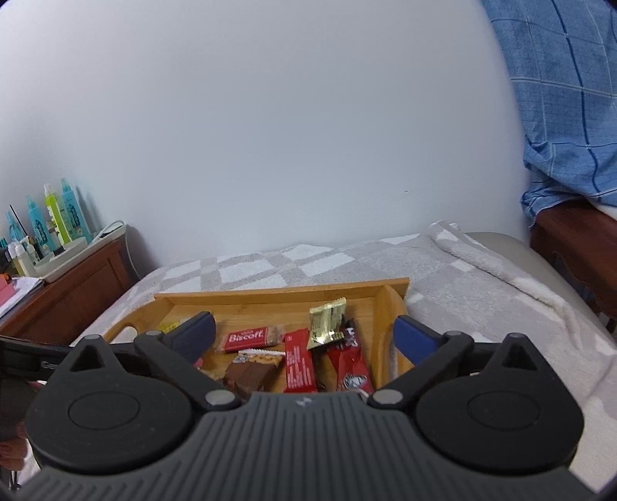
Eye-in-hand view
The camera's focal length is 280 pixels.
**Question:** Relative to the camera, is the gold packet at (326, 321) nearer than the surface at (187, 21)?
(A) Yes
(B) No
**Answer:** A

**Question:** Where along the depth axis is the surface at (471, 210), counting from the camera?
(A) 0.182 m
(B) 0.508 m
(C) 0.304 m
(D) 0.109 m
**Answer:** B

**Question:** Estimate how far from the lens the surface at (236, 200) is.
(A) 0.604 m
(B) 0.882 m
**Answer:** A

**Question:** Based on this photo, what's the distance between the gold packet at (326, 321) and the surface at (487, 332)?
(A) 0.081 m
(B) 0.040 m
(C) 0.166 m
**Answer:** C

